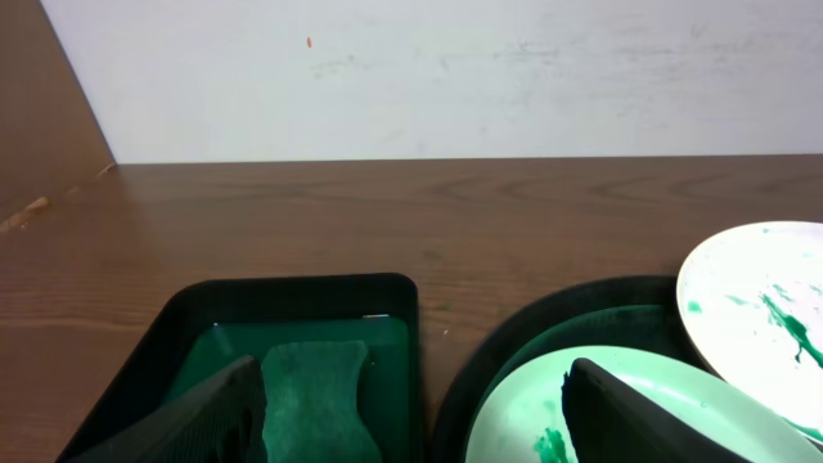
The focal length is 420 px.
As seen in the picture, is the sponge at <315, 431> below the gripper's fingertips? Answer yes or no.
yes

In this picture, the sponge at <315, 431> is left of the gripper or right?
left

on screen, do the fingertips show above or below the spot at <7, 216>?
below

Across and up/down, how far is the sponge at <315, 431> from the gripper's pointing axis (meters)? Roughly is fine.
0.06 metres to the left, 0.13 metres down

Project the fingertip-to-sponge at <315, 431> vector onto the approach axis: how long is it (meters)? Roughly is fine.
0.09 metres

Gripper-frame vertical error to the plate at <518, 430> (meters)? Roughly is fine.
0.14 metres down

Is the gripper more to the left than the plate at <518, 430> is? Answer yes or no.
yes

